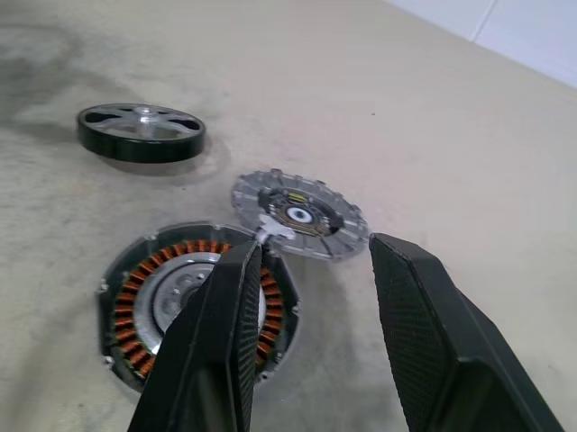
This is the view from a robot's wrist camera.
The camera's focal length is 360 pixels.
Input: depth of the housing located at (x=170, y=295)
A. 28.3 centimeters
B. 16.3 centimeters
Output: B.
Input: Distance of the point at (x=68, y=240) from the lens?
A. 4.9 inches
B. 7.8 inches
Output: B.
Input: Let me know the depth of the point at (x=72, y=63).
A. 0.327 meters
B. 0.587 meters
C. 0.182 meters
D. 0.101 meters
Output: A.
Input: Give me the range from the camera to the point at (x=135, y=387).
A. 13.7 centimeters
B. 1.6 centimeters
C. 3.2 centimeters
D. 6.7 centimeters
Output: A.
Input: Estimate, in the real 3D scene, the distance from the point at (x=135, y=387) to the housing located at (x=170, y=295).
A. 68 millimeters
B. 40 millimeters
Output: B.
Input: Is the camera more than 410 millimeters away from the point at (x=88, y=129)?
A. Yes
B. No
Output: B.
